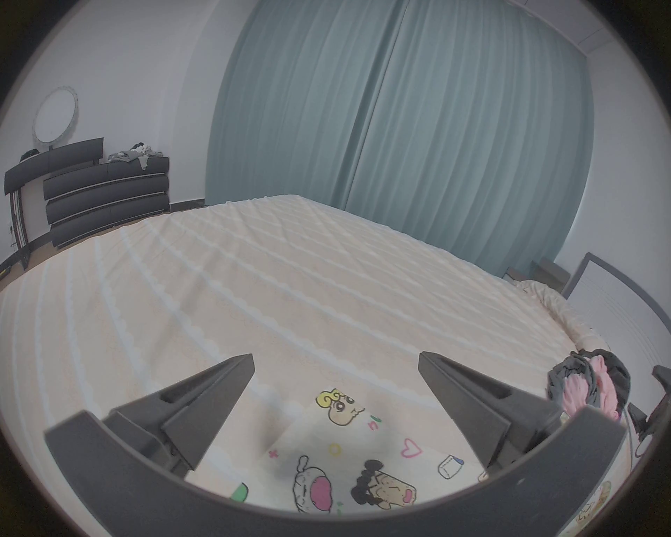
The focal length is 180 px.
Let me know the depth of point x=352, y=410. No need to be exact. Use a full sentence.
In this image, the depth of point x=352, y=410 is roughly 6 in.
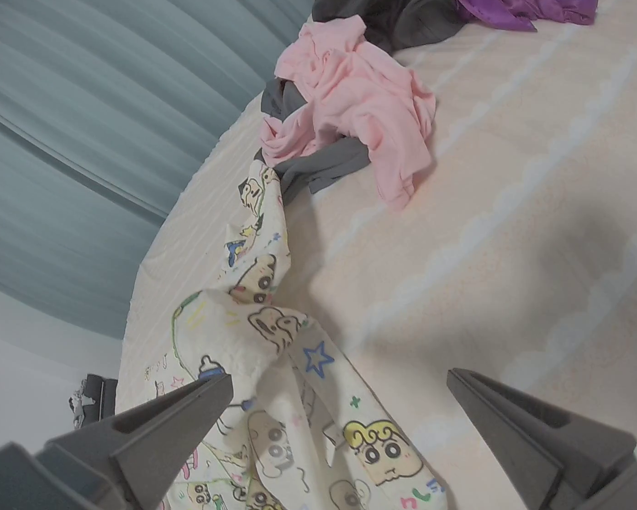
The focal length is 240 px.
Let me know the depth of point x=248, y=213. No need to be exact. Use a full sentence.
In this image, the depth of point x=248, y=213 is roughly 14 in.
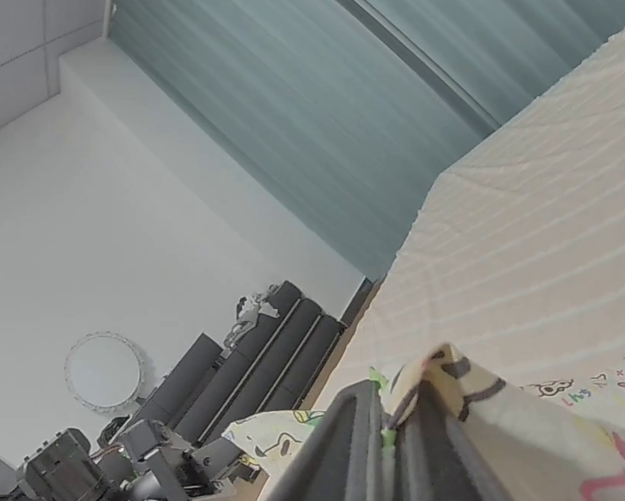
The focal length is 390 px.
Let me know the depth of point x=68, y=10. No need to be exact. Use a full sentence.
In this image, the depth of point x=68, y=10 is roughly 89 in.
